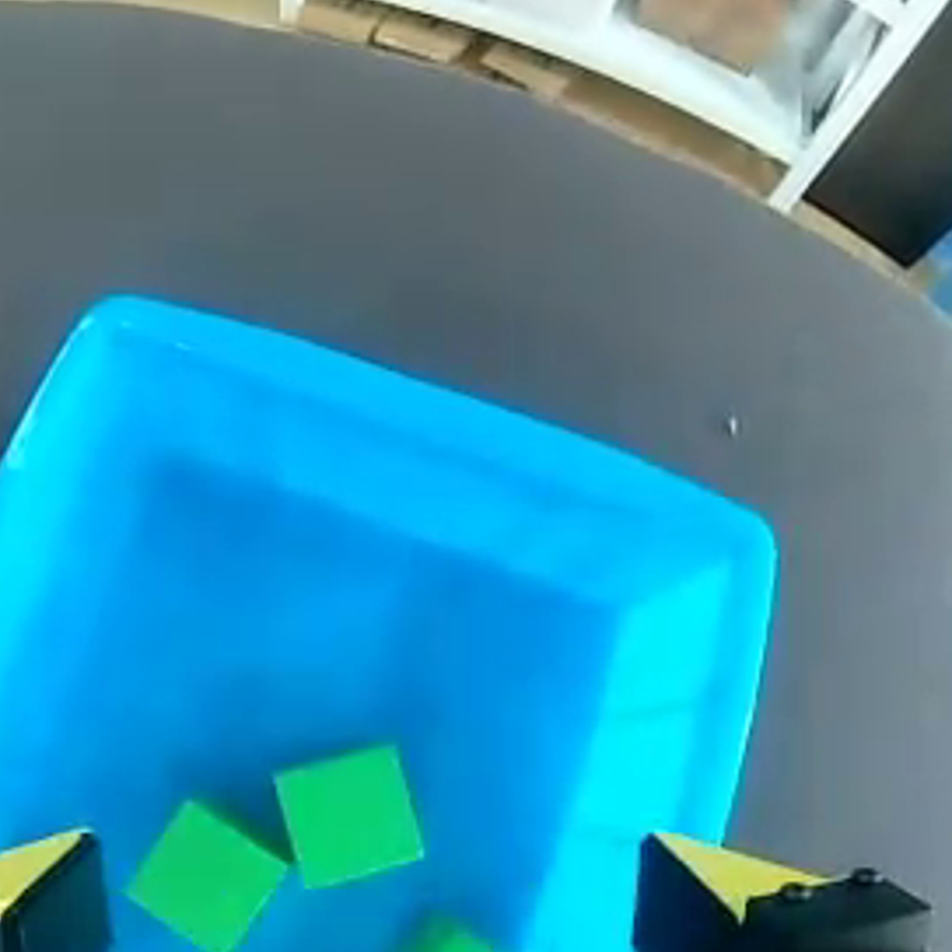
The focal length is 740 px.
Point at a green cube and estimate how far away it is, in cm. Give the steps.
Position in the image: (348, 803)
Endpoints: (288, 834), (412, 799)
Span in pixels = √((412 - 288)² + (834 - 799)²) = 129 px
Real span ≈ 3.0 cm
Depth = focal length × real span / span in pixels = 740 × 3.0 / 129 = 17.2 cm
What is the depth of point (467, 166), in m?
0.258
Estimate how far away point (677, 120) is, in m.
1.233
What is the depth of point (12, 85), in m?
0.256
